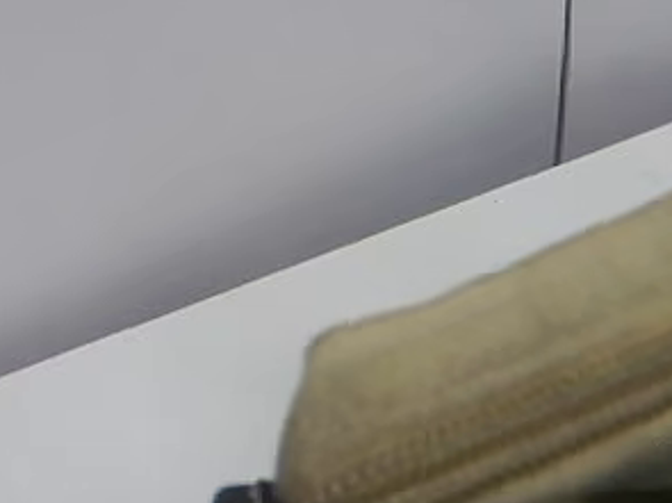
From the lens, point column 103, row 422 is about 17.6 inches away.
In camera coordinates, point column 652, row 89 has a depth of 26.9 inches.
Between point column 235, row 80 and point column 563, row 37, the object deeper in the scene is point column 563, row 37.
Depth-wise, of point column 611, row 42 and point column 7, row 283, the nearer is point column 7, row 283.
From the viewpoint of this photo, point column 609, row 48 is 25.4 inches away.
